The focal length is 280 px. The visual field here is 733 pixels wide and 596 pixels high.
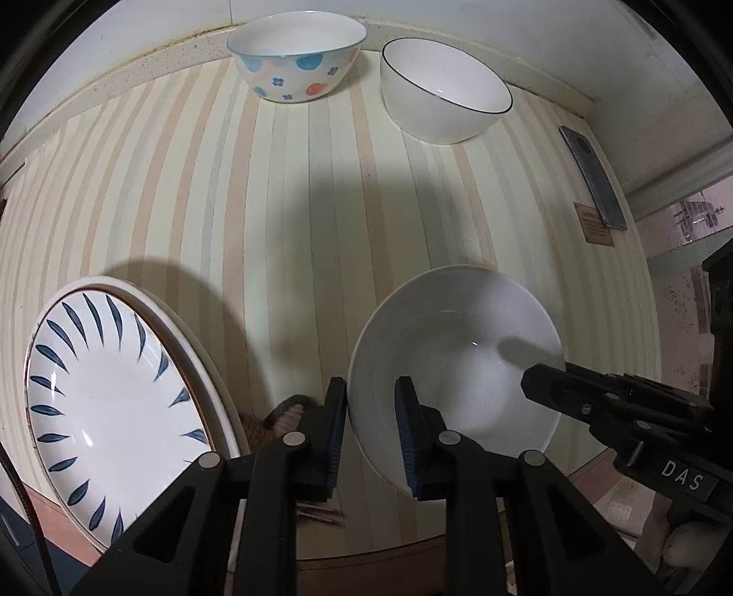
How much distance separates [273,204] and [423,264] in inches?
4.29

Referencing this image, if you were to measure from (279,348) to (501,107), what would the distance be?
244mm

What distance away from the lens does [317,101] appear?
193mm

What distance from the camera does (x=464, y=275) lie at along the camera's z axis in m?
0.13

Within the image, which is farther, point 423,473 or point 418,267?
point 418,267

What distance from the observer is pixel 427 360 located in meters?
0.15

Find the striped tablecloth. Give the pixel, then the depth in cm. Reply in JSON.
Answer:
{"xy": [275, 206], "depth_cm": 17.2}

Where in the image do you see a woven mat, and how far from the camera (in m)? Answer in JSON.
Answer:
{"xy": [270, 417], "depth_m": 0.151}

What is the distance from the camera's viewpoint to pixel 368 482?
15.5 cm

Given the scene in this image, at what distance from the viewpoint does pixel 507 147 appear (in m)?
0.22

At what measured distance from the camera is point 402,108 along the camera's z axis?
174 mm

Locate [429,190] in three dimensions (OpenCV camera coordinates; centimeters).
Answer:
(4.6, -9.2, 19.5)

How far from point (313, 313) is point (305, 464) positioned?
0.349ft

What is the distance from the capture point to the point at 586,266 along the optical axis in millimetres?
221

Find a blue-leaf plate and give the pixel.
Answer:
[110,404]

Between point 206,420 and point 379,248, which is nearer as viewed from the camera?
point 206,420

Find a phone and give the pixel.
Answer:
(593, 177)

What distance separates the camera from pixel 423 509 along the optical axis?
158 mm

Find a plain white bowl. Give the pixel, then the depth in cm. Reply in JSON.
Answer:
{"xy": [458, 367], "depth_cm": 15.8}

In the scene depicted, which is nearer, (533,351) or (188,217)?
(533,351)

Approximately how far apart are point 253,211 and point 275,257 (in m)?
0.04

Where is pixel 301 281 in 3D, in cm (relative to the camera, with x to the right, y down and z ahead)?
(-4.1, -1.8, 16.8)

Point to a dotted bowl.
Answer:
(298, 51)
